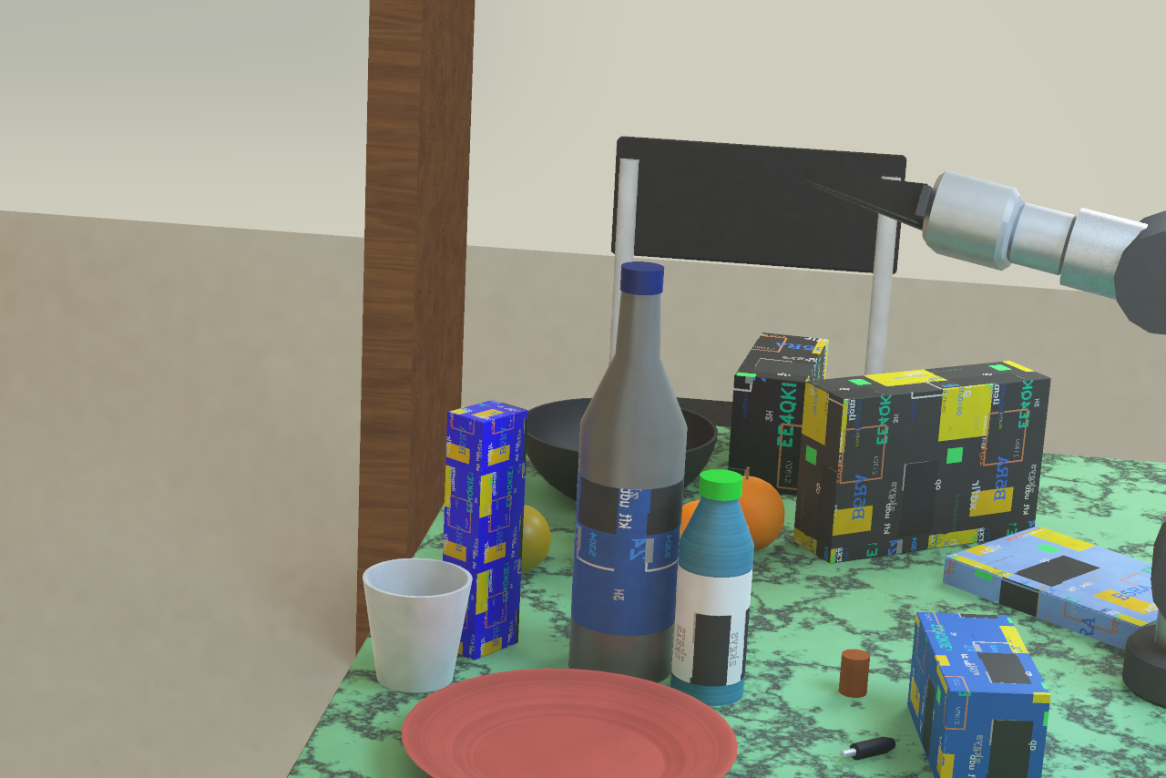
Tell me how far into the scene the bottle at pixel (713, 594) sits, measured from the camera.
From where the picture was taken, the bottle at pixel (713, 594) is about 156 centimetres away.
Nearer to camera: point (475, 677), or the box at pixel (773, 407)?
Of the box at pixel (773, 407) and point (475, 677), the one nearer the lens is point (475, 677).
Relative to the camera, is point (219, 389) farther off than point (654, 764)? (Y/N)
Y.
The cylinder at pixel (854, 673) is how far from the camera?
The camera depth at the cylinder at pixel (854, 673) is 160 centimetres.
What's the length of the vector from the bottle at pixel (713, 594) to the box at pixel (773, 407)?
A straight line from the bottle at pixel (713, 594) to the box at pixel (773, 407) would be 49 centimetres long.
